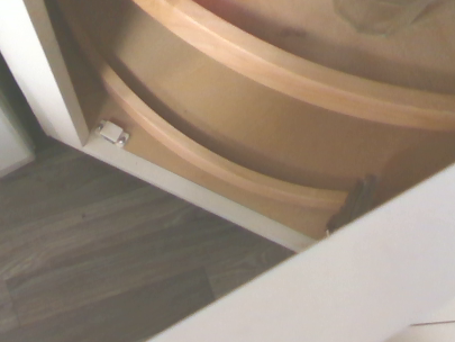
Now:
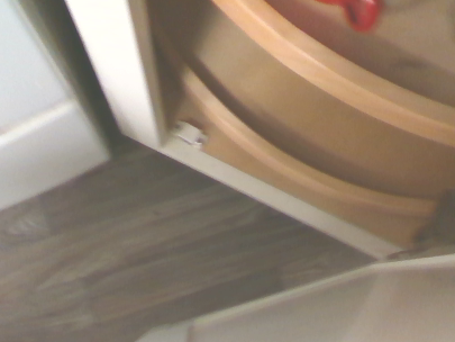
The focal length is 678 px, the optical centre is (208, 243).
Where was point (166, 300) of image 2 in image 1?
[93, 302]
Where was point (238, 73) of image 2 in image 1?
[156, 70]
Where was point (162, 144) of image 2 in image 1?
[84, 142]
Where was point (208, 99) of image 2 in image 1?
[127, 96]
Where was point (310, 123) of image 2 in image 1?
[227, 118]
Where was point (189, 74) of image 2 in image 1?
[108, 72]
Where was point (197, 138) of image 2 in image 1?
[119, 137]
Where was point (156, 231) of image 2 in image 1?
[83, 232]
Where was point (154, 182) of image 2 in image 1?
[80, 184]
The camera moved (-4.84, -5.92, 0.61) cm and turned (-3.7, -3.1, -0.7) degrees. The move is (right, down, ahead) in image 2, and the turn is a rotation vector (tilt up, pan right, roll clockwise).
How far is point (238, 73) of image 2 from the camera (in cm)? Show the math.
Match in image 1: (156, 70)
Lens distortion: small
With the camera's turn undone = (156, 70) rotated by (3.7, 3.1, 0.7) degrees = (195, 23)
Parallax in y = 23 − 73 = -50 px
Pixels from centre = 23 − 243 = -220 px
Depth = (focal length × move down − pixels from centre × move ahead) / parallax = (678 × (-5.92) − (-220) × 0.61) / (-50) = (-4013.76 − (-134.2)) / (-50) = -3879.56 / (-50) = 77.6 cm
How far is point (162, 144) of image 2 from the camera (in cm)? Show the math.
Match in image 1: (84, 142)
Lens distortion: small
With the camera's turn undone = (84, 142) rotated by (3.7, 3.1, 0.7) degrees = (122, 96)
Parallax in y = 96 − 144 = -48 px
Pixels from centre = 96 − 243 = -147 px
Depth = (focal length × move down − pixels from centre × move ahead) / parallax = (678 × (-5.92) − (-147) × 0.61) / (-48) = (-4013.76 − (-89.67)) / (-48) = -3924.09 / (-48) = 81.8 cm
